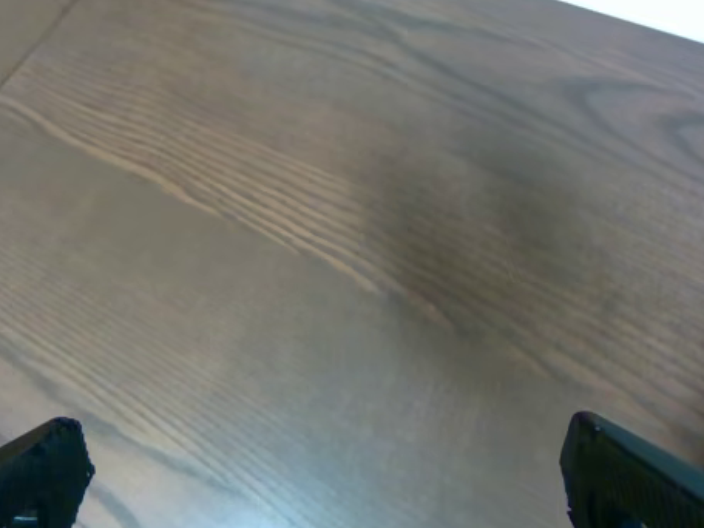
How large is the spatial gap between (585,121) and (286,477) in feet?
1.290

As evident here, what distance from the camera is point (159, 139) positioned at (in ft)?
1.521

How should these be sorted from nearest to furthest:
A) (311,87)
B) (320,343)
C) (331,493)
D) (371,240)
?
(331,493) < (320,343) < (371,240) < (311,87)

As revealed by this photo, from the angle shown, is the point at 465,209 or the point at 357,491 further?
the point at 465,209

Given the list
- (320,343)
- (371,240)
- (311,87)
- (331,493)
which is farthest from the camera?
(311,87)

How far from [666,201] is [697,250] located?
0.152ft

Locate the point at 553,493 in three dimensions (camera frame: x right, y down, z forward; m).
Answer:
(0.139, 0.159, 0.357)

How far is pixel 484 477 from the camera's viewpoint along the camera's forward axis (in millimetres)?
361

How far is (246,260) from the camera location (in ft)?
1.378

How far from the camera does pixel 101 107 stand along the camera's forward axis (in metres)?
0.479

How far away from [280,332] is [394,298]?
0.095m

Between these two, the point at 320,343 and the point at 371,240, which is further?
the point at 371,240

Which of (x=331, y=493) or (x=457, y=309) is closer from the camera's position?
(x=331, y=493)

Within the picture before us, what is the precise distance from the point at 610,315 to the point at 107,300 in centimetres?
40.6

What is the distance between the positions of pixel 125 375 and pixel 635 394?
38.7 cm

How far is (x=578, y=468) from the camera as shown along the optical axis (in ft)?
0.301

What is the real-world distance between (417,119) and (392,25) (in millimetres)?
115

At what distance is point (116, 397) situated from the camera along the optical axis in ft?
1.254

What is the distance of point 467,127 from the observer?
46.1 centimetres

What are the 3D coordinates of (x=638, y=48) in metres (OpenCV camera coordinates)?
(0.266, -0.201, 0.486)

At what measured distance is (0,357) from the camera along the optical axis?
1.293ft

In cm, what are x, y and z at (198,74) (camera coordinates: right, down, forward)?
(-15.4, -18.9, 48.9)

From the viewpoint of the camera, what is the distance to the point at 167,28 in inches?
20.14
